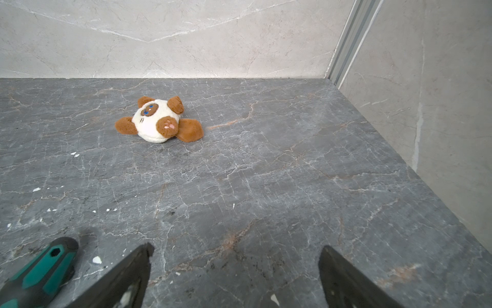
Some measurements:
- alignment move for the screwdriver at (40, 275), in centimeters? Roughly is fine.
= left 15 / down 5
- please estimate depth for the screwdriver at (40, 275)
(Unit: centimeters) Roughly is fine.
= 13
